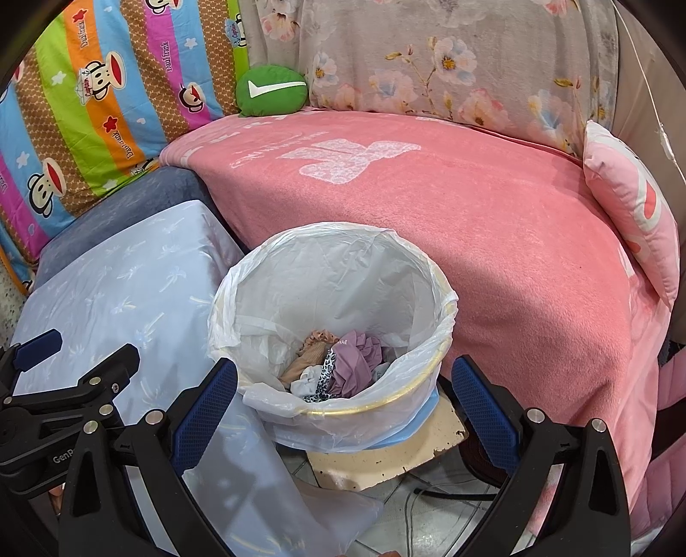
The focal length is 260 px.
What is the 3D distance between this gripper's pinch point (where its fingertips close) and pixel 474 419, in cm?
6.8

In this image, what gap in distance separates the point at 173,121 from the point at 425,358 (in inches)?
48.64

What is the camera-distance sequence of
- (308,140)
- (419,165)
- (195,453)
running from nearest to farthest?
1. (195,453)
2. (419,165)
3. (308,140)

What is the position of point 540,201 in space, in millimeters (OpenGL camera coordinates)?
(325, 144, -334)

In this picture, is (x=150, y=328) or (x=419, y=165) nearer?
(x=150, y=328)

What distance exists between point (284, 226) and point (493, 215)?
1.122 ft

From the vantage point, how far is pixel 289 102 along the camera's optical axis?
980 mm

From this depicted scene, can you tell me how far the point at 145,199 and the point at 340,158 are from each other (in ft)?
2.054

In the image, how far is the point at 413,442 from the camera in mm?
366

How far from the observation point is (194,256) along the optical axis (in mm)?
346

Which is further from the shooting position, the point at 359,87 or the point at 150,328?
the point at 359,87

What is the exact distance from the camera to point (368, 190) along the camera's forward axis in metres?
0.365

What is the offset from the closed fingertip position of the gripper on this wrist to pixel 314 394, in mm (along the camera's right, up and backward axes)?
(-42, -111, -219)

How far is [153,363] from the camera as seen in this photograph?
21.9cm

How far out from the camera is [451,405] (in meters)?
0.404

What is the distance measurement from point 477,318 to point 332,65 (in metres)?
1.096

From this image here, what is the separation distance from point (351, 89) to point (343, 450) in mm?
1175

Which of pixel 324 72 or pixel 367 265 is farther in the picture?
pixel 324 72

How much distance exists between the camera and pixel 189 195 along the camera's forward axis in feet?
2.304

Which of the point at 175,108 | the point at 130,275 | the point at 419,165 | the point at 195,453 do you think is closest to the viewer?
the point at 195,453

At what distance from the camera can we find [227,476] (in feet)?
0.492

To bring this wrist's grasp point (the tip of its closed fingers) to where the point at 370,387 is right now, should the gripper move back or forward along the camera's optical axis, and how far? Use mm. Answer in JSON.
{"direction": "forward", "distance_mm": 71}

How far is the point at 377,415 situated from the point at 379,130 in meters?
0.679

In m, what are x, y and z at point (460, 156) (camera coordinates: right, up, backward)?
(0.241, 0.274, -0.466)

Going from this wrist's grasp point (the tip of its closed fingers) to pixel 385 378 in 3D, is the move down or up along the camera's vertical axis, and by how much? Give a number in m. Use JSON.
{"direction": "down", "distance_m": 0.034}

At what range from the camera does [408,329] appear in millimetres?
353

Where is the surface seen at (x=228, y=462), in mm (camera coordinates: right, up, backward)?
(-90, -134, -159)
